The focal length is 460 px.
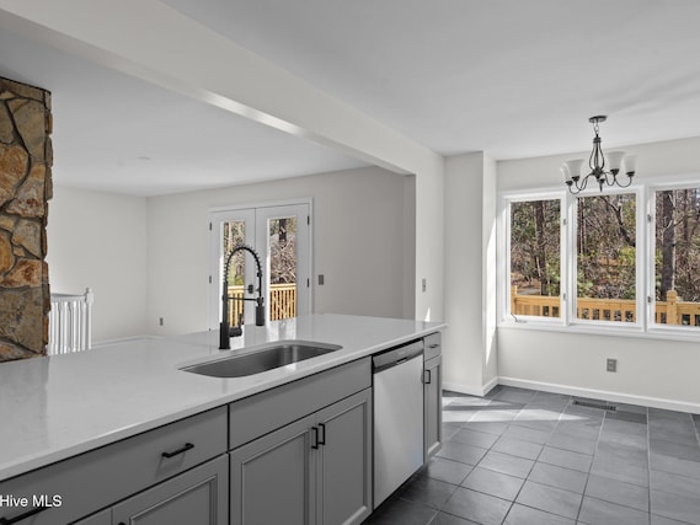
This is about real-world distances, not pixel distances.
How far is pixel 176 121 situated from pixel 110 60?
1.65 metres

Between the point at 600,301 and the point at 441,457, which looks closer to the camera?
the point at 441,457

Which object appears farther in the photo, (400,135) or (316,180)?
(316,180)

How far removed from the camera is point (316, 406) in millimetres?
1833

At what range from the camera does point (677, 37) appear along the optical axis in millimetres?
2323

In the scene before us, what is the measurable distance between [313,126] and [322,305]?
112 inches

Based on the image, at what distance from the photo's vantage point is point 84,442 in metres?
1.04

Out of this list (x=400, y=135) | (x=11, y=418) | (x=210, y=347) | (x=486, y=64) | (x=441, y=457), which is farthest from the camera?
(x=400, y=135)

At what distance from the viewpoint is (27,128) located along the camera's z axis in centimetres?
251

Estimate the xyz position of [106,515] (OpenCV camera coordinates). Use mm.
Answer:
(-579, 602, 1085)

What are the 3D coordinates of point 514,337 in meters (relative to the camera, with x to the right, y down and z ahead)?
(1.76, 0.80, 4.93)

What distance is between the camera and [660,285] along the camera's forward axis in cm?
435

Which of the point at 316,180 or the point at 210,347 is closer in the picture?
the point at 210,347

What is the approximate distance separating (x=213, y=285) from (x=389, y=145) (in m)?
3.74

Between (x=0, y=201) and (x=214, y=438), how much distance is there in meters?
1.94

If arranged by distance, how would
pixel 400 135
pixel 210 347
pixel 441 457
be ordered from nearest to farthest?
pixel 210 347 < pixel 441 457 < pixel 400 135

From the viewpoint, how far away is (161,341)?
2.23 meters

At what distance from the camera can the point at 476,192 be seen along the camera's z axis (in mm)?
4621

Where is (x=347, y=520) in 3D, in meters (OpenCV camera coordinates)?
(-0.01, 1.13, 2.01)

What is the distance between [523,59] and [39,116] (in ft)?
9.08

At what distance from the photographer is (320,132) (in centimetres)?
300

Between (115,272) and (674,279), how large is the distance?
6950mm

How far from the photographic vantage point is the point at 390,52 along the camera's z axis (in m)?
2.47
